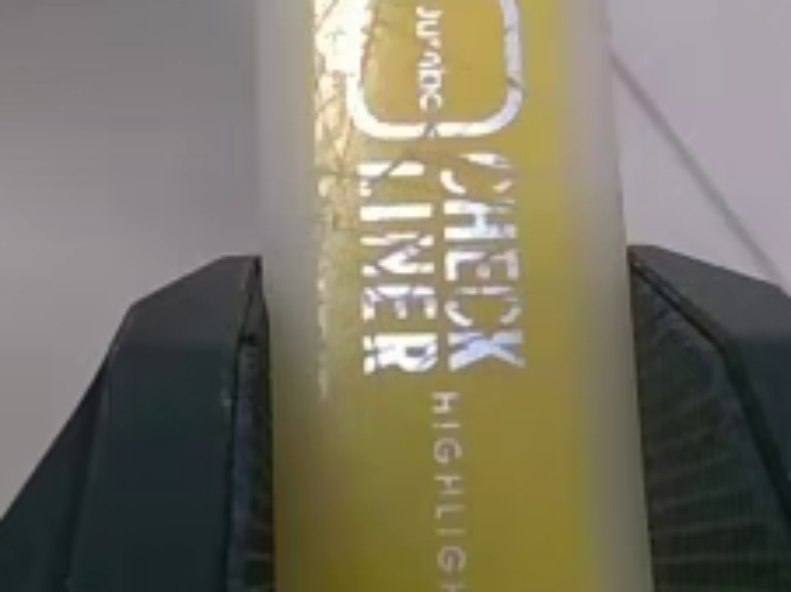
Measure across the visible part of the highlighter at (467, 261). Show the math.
Actual span ≈ 2.2 cm
Opposite edges: (269, 266), (626, 258)
Apparent span = √((626 − 269)² + (266 − 258)²) = 357 px
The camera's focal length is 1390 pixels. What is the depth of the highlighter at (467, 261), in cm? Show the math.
Distance from the camera = focal length × actual span / apparent span = 1390 × 2.2 / 357 = 8.6 cm
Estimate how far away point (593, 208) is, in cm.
8.7
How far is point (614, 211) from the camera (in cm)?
8.9
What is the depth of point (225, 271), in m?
0.090
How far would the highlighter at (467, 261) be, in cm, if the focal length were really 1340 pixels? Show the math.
Distance from the camera = focal length × actual span / apparent span = 1340 × 2.2 / 357 = 8.3 cm
